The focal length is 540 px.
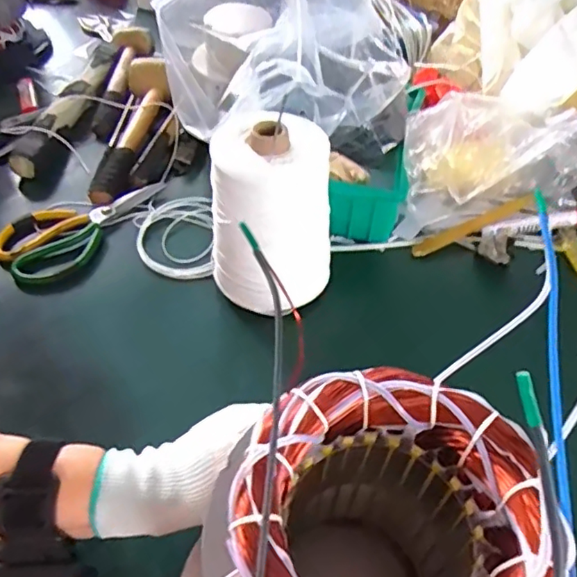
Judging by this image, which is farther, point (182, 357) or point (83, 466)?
point (182, 357)

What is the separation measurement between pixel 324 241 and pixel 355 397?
0.271 meters

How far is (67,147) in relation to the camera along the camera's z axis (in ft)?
2.276

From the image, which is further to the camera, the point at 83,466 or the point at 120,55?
the point at 120,55

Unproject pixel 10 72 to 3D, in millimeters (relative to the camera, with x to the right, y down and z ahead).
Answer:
(-451, -350, 875)

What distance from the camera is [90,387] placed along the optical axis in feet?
1.564

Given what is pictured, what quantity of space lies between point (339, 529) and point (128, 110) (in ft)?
2.001

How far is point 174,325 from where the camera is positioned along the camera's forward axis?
0.528m

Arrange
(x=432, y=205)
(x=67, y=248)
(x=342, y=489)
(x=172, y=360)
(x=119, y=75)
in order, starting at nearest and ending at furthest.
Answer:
1. (x=342, y=489)
2. (x=172, y=360)
3. (x=67, y=248)
4. (x=432, y=205)
5. (x=119, y=75)

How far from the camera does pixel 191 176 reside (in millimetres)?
687

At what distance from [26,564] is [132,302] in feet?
0.842

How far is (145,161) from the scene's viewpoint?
2.154ft

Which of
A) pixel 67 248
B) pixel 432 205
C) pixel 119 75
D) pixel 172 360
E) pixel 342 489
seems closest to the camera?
pixel 342 489

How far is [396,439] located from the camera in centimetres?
28.0

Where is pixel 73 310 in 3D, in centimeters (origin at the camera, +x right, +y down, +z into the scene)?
(-20.6, 2.1, 52.2)

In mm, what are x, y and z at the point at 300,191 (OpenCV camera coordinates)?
(10, -80, 453)

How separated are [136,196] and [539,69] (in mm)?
478

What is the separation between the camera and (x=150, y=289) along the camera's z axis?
1.801ft

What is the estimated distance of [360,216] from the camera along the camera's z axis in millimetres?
580

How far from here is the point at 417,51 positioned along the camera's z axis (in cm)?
76.2

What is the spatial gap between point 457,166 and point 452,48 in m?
0.244

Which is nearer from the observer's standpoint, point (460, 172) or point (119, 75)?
point (460, 172)
